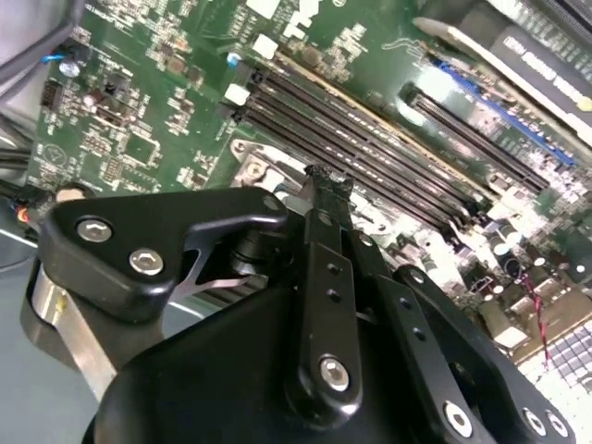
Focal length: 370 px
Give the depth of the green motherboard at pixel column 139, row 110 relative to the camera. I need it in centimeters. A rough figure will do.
18 centimeters
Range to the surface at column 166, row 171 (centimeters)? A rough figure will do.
20 centimeters
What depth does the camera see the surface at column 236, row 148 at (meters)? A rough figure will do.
0.19 meters
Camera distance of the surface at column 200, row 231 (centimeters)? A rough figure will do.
9 centimeters
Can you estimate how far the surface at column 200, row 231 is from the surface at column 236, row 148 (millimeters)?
111 millimeters
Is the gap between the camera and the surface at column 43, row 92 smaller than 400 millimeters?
Yes
